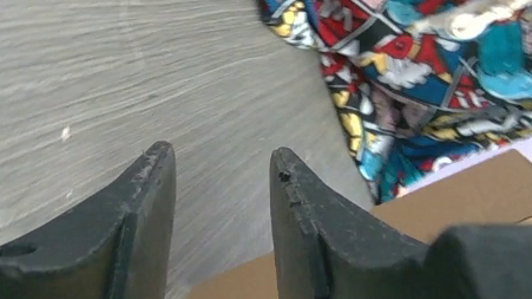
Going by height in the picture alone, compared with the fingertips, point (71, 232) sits lower.
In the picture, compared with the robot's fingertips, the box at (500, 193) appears lower.
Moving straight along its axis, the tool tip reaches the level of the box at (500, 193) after 0.9 inches.
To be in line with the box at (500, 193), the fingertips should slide 4.7 inches right.
